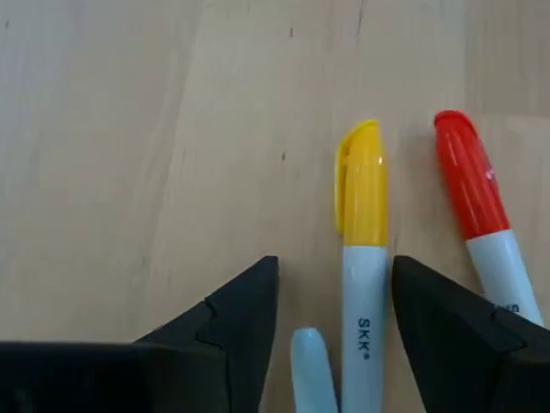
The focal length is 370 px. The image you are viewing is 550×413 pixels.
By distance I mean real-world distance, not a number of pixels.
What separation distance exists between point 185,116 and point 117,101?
2.4cm

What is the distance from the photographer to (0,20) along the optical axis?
0.14 m

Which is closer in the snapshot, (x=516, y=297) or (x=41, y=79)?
(x=516, y=297)

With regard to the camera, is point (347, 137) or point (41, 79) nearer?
point (347, 137)

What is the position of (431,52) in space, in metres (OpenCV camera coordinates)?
(0.053, -0.052, 0.122)

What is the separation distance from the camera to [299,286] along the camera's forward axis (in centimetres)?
10.8

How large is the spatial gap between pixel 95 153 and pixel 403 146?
0.10 metres

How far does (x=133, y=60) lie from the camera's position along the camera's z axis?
5.17 inches

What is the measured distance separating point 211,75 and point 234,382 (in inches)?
3.89

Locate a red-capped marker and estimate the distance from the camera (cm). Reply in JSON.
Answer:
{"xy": [474, 196], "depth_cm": 9.9}

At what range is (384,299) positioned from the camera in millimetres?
99

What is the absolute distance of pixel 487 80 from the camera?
118mm

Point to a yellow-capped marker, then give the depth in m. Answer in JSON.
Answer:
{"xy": [361, 218], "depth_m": 0.101}

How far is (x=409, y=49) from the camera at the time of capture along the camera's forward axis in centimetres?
12.3

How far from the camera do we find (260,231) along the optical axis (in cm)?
11.3

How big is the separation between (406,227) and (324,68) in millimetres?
59

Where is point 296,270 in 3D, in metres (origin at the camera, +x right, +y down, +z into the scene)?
(0.006, 0.019, 0.109)

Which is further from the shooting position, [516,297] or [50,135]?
[50,135]

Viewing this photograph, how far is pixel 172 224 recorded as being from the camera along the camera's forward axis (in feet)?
0.38
